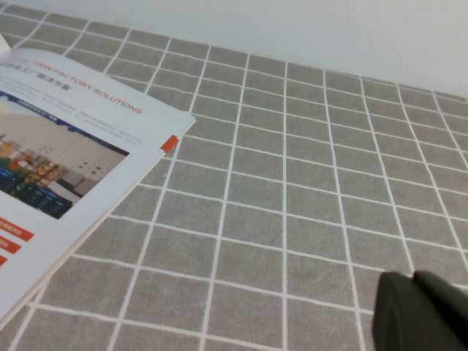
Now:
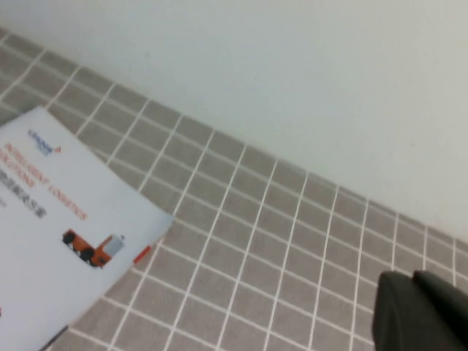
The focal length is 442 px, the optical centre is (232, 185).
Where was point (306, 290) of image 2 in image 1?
[365, 157]
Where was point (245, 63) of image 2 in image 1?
out of view
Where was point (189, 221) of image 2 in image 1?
[209, 114]
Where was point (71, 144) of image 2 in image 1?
[56, 64]
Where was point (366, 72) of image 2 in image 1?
out of view
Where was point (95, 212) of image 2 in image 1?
[98, 113]
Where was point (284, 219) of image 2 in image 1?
[315, 105]
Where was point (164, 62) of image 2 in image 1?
out of view
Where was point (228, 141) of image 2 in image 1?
[228, 54]
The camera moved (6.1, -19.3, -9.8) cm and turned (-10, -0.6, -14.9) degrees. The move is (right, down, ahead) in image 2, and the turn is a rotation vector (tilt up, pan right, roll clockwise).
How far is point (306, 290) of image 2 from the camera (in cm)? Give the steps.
Match in image 1: (365, 157)
Lens distortion: small
Without the rotation = (365, 157) rotated by (10, 0.6, 14.9) degrees = (386, 116)
Shift in y = 116 − 290 = -174 px
Pixels from centre = 116 − 185 = -69 px
Depth = (focal length × move down − pixels from centre × move ahead) / shift = (442 × (-19.3) − (-69) × (-9.8)) / (-174) = (-8530.6 − 676.2) / (-174) = -9206.8 / (-174) = 52.9 cm
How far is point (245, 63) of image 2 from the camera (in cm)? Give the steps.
Match in image 1: out of view, so can't triangulate
Depth by eye ≈ 52.7 cm
